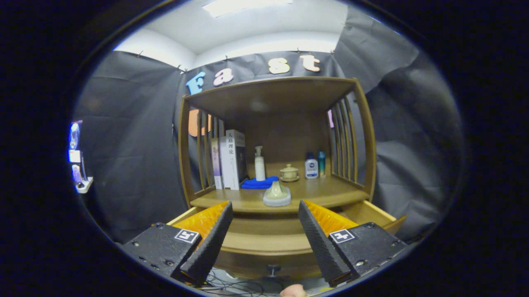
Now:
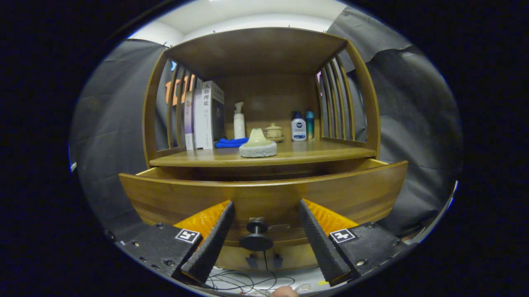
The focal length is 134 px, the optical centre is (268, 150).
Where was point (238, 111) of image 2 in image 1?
[258, 154]
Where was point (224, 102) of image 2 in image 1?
[245, 144]
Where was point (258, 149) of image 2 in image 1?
[277, 201]
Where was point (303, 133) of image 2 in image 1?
[315, 171]
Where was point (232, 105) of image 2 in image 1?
[253, 147]
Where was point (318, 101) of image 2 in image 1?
[329, 140]
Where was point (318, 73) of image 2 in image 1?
[329, 111]
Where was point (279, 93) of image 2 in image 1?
[294, 134]
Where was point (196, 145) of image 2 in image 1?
[225, 185]
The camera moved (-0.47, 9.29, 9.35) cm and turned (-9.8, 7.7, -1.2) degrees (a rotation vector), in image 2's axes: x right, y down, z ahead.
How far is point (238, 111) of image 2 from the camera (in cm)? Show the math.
Match in image 1: (258, 154)
Lens distortion: too large to triangulate
Estimated depth ~ 52.1 cm
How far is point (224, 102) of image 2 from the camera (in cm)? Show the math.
Match in image 1: (245, 144)
Lens distortion: too large to triangulate
Estimated depth ~ 53.0 cm
